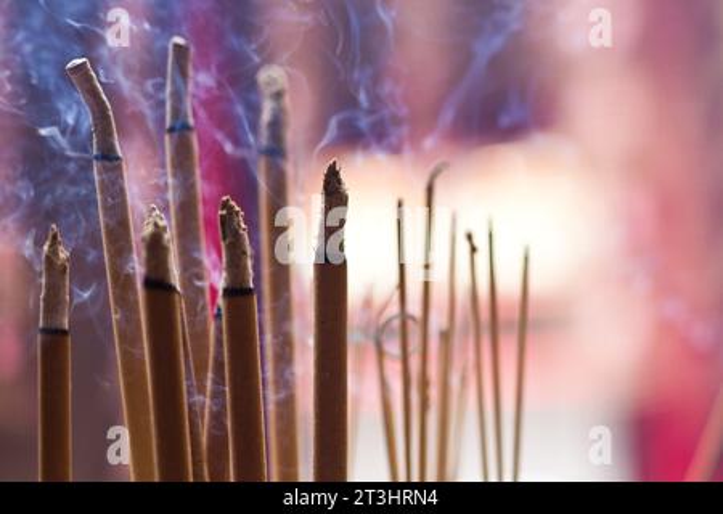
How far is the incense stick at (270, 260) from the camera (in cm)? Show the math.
Endpoints: (270, 65), (283, 479)
True span ≈ 12.1 cm
Apparent span = √((283 − 270)² + (479 − 65)²) = 414 px
Focal length ≈ 2310 px
Depth = focal length × true span / apparent span = 2310 × 12.1 / 414 = 67.5 cm
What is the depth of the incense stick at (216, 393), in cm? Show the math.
Endpoints: (217, 307), (225, 481)
True span ≈ 4.9 cm
Apparent span = √((225 − 217)² + (481 − 307)²) = 174 px
Depth = focal length × true span / apparent span = 2310 × 4.9 / 174 = 65.1 cm
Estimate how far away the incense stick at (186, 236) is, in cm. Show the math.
Endpoints: (173, 36), (198, 393)
True span ≈ 10.3 cm
Apparent span = √((198 − 173)² + (393 − 36)²) = 358 px
Depth = focal length × true span / apparent span = 2310 × 10.3 / 358 = 66.5 cm
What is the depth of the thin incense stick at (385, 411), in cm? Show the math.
Endpoints: (378, 326), (394, 481)
True span ≈ 5.0 cm
Apparent span = √((394 − 378)² + (481 − 326)²) = 156 px
Depth = focal length × true span / apparent span = 2310 × 5.0 / 156 = 74.0 cm
